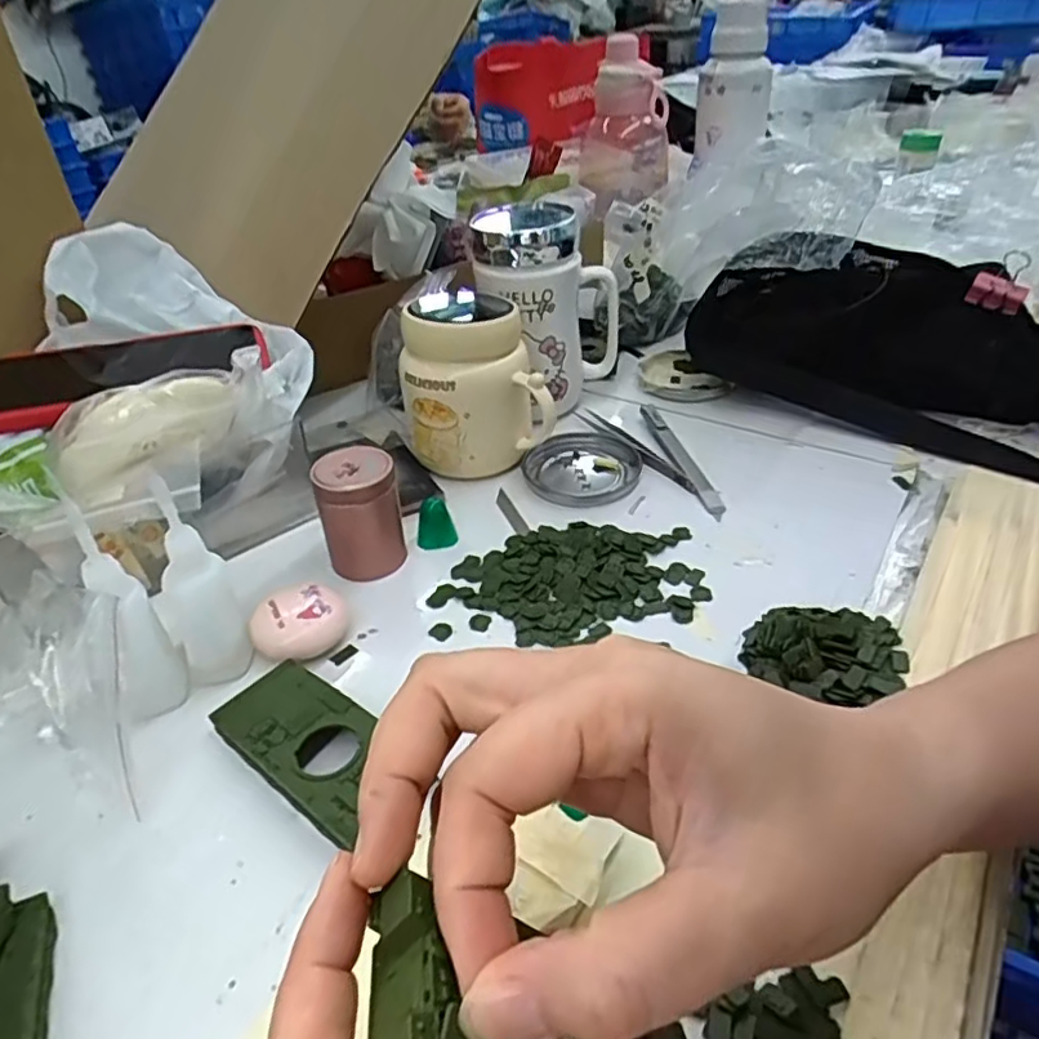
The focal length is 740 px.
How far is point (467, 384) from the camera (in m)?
0.457
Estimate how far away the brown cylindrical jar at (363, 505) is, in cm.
42.1
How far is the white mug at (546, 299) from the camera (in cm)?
54.1
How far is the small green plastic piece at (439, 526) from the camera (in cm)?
44.5
